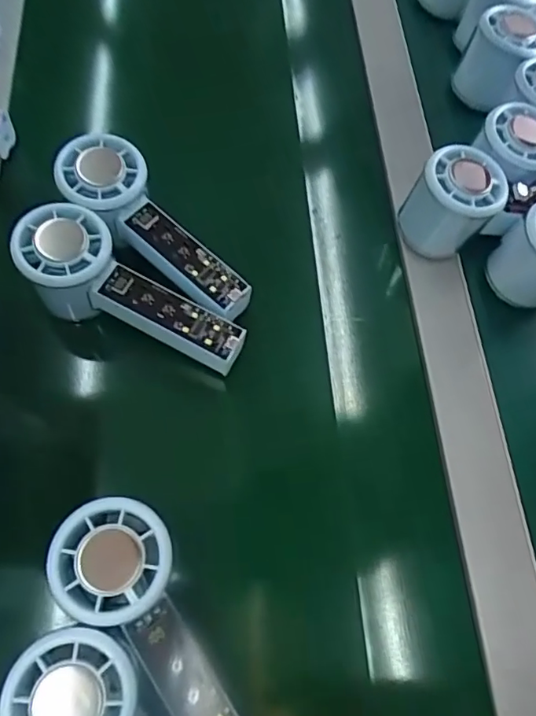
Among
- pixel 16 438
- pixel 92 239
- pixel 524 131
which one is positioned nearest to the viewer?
pixel 92 239

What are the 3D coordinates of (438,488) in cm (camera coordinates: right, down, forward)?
(21.0, 16.0, 66.3)

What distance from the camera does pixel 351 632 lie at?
0.670 metres

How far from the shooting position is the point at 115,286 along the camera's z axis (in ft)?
1.114

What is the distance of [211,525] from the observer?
2.222ft

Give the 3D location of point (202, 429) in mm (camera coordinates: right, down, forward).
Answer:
(-81, 89, 670)

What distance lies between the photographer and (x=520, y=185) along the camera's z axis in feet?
1.222

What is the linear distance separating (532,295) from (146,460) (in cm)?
46.7

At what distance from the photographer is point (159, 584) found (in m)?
0.266

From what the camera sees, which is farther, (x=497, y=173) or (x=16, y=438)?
(x=16, y=438)

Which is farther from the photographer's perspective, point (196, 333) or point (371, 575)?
point (371, 575)

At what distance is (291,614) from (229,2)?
0.877 meters

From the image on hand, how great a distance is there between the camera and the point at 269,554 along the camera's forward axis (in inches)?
26.81

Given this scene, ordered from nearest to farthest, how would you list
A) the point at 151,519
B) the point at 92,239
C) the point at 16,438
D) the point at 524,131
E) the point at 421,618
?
the point at 151,519 < the point at 92,239 < the point at 524,131 < the point at 16,438 < the point at 421,618

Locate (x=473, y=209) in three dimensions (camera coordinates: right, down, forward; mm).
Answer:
(134, -97, 353)

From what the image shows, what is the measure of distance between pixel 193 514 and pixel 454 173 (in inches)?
19.55

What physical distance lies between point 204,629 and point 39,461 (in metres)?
0.340

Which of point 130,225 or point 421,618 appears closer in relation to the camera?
point 130,225

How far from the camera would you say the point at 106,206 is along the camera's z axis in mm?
344

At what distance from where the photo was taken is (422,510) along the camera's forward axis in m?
0.669

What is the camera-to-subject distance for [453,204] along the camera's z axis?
0.356 metres

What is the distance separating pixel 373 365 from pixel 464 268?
0.226 metres

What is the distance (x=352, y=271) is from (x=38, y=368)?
36.0cm
